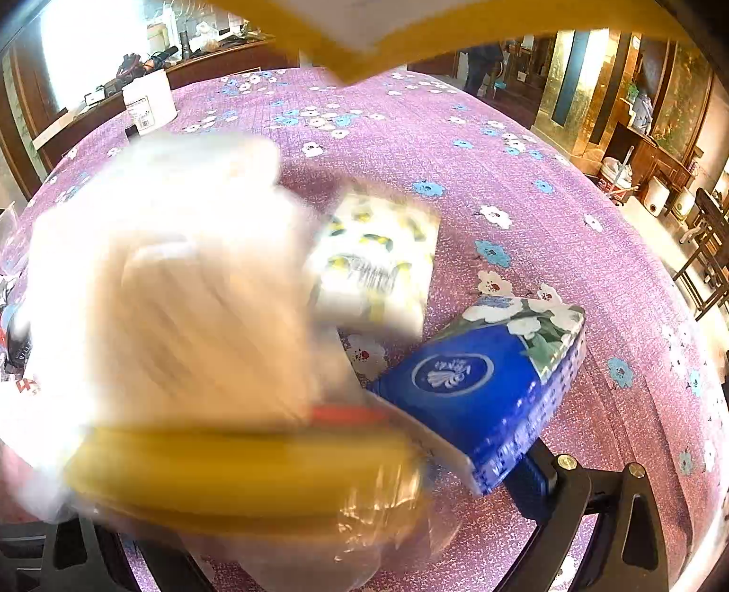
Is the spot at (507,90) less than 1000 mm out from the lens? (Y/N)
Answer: N.
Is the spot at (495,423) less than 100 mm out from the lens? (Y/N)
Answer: Y.
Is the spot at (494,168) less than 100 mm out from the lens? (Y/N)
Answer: N.
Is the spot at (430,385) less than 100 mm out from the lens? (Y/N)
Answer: Y.
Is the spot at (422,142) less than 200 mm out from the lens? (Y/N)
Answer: N.
